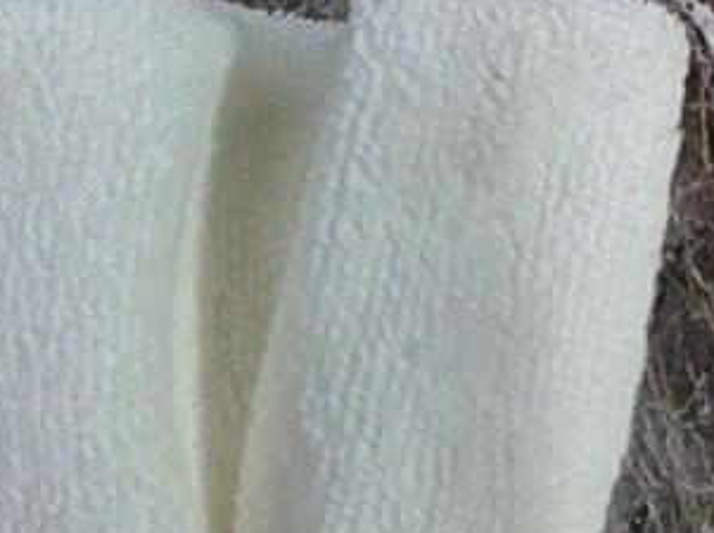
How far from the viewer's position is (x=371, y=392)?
0.075m

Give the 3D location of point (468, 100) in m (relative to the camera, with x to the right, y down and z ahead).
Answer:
(0.010, -0.015, 0.073)

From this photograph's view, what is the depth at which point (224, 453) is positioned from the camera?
84 mm

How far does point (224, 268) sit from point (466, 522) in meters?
0.036

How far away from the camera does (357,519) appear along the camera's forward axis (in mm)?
74

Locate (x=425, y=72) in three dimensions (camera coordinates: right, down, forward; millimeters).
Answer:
(6, -18, 74)

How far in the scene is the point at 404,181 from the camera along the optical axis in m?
0.074

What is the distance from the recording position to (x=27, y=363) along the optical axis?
0.074 meters

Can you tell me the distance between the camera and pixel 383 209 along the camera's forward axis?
0.075 m

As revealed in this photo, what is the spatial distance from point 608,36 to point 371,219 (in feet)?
0.095

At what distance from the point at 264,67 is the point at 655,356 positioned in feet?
0.247

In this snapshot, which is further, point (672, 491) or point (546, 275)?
point (672, 491)

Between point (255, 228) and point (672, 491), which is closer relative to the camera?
point (255, 228)

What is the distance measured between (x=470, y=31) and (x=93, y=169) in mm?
37

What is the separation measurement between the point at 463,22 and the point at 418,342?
0.099 feet

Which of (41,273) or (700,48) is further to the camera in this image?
(700,48)

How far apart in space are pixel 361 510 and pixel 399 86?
0.040 m

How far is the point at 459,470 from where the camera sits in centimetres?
7.4

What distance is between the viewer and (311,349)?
0.254 feet

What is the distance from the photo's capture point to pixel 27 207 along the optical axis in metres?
0.072

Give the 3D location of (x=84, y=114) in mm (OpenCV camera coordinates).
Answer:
(-26, -14, 73)
